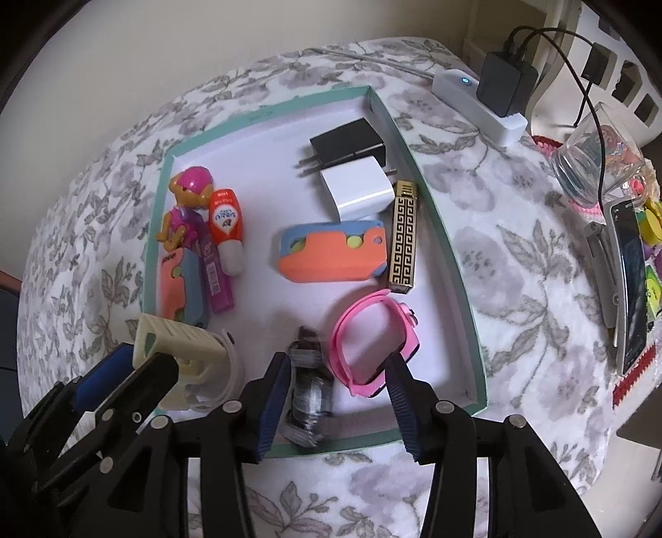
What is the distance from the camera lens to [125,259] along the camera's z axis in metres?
0.218

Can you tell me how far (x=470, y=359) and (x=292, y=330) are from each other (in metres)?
0.119

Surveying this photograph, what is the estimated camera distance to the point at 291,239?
166 millimetres

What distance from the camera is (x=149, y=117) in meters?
0.300

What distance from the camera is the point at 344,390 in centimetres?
15.8

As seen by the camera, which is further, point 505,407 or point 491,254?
point 491,254

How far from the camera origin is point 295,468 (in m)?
0.150

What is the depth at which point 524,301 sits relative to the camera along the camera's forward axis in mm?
156

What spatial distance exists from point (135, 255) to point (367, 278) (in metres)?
0.251

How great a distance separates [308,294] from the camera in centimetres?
17.6

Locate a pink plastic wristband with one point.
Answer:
(368, 339)

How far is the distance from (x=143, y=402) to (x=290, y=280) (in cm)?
12.6

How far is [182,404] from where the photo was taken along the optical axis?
0.424 ft

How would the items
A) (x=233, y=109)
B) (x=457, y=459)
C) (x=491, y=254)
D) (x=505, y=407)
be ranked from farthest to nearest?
(x=233, y=109) > (x=491, y=254) > (x=505, y=407) > (x=457, y=459)

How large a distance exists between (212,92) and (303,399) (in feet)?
1.444

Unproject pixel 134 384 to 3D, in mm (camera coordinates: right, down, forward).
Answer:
(-88, 41, 80)

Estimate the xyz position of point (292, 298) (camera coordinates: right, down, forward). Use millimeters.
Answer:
(-30, 5, 177)

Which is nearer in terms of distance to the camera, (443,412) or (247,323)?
(443,412)
